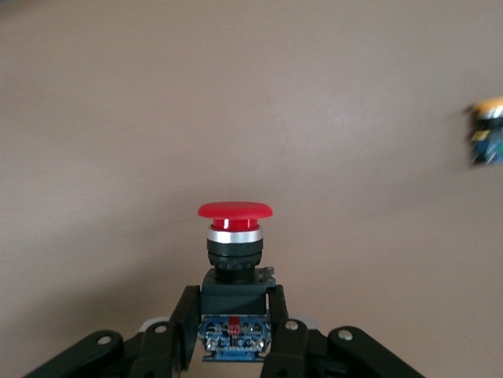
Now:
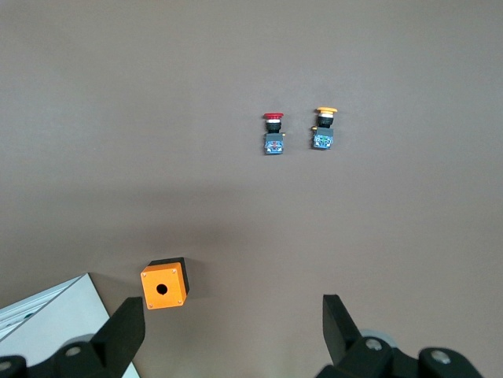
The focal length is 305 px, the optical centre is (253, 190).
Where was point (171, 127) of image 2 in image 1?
[265, 195]
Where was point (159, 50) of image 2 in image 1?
[222, 90]
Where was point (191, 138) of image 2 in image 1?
[298, 202]
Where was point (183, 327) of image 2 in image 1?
out of view
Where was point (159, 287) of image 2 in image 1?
out of view
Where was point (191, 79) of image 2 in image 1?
[277, 117]
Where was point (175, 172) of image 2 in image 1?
[286, 257]
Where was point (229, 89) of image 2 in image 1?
[336, 116]
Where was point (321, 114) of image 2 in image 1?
[487, 115]
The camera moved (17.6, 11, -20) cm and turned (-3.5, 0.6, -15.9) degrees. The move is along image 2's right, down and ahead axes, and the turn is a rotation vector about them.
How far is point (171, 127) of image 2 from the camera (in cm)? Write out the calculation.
Same point in image 1: (265, 195)
Lens distortion: small
Without the rotation = (265, 195) rotated by (3.5, -0.6, 15.9) degrees = (263, 179)
Shift in x = 263 - 171 = 92 px
Pixels from centre = 263 - 253 = 10 px
Depth = (focal length * move right - pixels from centre * move ahead) / shift = (305 * 17.6 - 10 * (-20)) / 92 = (5368 - (-200)) / 92 = 5568 / 92 = 60.5 cm
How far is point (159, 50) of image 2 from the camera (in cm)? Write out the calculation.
Same point in image 1: (222, 90)
Lens distortion: small
Without the rotation = (222, 90) rotated by (3.5, -0.6, 15.9) degrees = (250, 64)
Shift in x = 250 - 159 = 91 px
Pixels from centre = 250 - 253 = -3 px
Depth = (focal length * move right - pixels from centre * move ahead) / shift = (305 * 17.6 - (-3) * (-20)) / 91 = (5368 - 60) / 91 = 5308 / 91 = 58.3 cm
